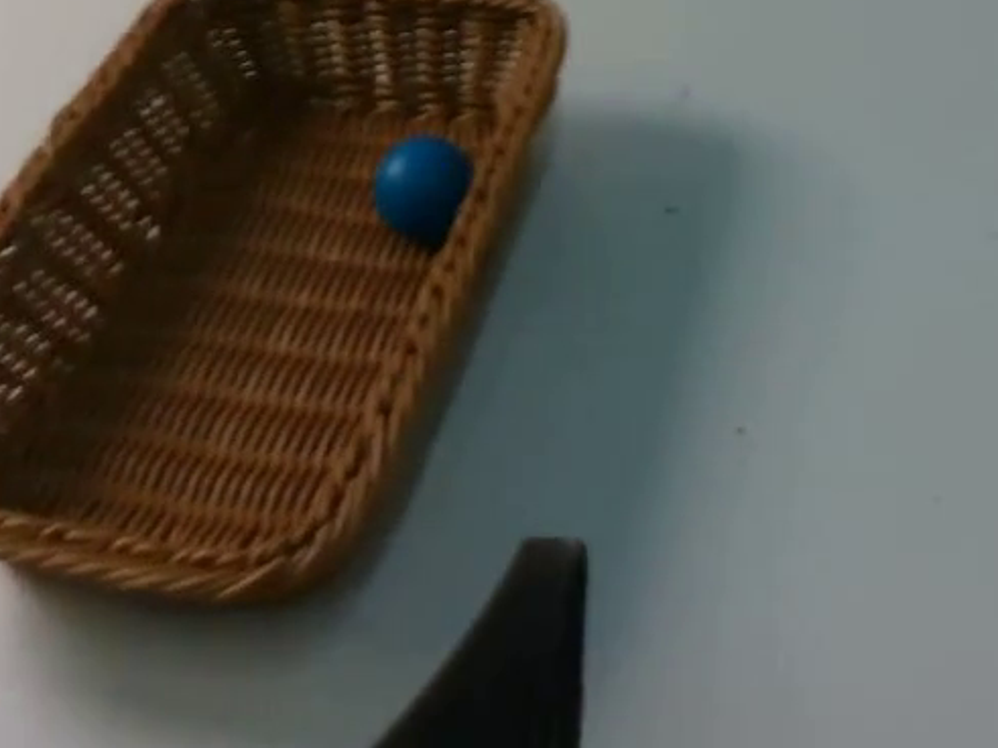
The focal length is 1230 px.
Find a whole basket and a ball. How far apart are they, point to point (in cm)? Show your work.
Whole basket: pixel (230, 303), depth ~ 52.5 cm
Ball: pixel (419, 188), depth ~ 50.9 cm
Offset across the image ~ 9.5 cm
Depth offset = 52.5 - 50.9 = 1.6 cm
Total distance = sqrt(offset across the image**2 + depth offset**2) = sqrt(9.5**2 + 1.6**2) = 9.6 cm
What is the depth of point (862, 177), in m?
0.555
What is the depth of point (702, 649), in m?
0.415
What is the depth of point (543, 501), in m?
0.458
